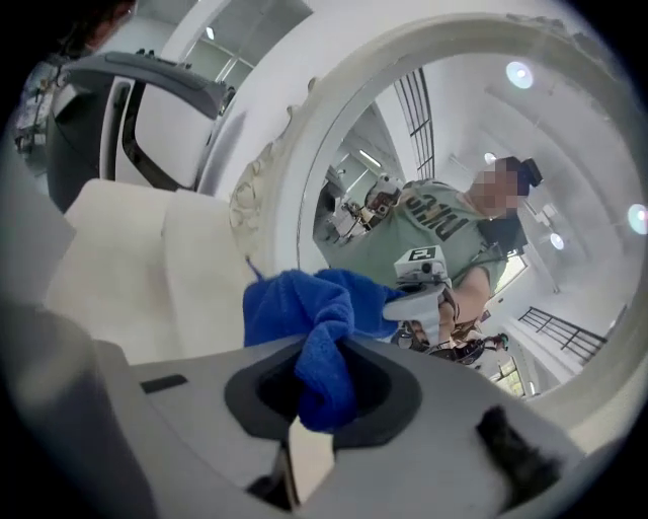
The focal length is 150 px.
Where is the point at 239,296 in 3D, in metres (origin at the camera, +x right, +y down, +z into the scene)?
(-0.141, 0.062, 0.227)

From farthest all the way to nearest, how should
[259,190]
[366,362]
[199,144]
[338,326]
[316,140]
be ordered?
[199,144] > [259,190] > [316,140] > [338,326] > [366,362]

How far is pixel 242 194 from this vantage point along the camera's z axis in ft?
0.733

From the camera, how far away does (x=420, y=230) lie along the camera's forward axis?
18.29 inches

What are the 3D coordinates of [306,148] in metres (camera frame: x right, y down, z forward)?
(-0.025, -0.139, 0.169)

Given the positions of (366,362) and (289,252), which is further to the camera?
(289,252)

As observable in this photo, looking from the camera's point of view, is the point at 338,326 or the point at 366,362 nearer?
the point at 366,362

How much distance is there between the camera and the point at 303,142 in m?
0.163

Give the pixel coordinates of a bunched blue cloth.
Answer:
(309,309)

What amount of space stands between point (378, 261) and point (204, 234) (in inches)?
20.29

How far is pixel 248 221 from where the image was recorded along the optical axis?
239 mm

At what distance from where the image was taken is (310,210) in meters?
0.209

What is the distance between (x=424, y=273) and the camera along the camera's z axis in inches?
8.63

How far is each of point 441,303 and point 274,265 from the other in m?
0.237

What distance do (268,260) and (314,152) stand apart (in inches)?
5.95

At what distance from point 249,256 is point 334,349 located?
0.212 metres

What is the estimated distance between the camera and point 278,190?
175 millimetres

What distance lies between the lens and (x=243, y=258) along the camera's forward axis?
258 millimetres
